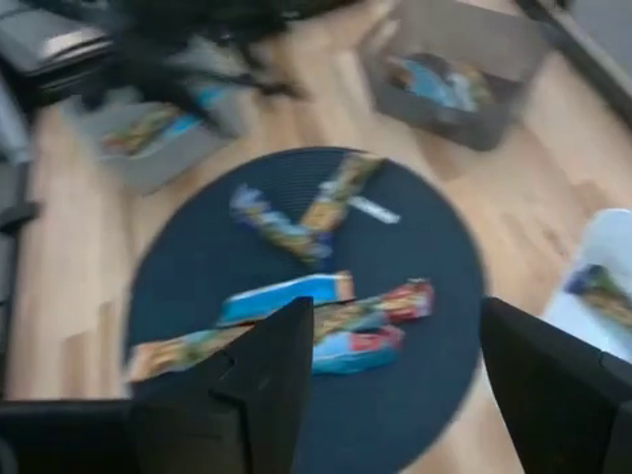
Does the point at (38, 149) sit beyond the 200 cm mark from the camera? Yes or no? No.
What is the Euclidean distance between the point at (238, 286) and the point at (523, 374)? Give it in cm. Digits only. 40.4
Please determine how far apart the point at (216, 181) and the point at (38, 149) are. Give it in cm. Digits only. 30.2
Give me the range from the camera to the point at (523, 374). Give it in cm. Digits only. 7.9
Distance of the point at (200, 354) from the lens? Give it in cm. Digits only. 41.6
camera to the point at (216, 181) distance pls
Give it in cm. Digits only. 54.7
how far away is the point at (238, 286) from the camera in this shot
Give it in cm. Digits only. 46.4
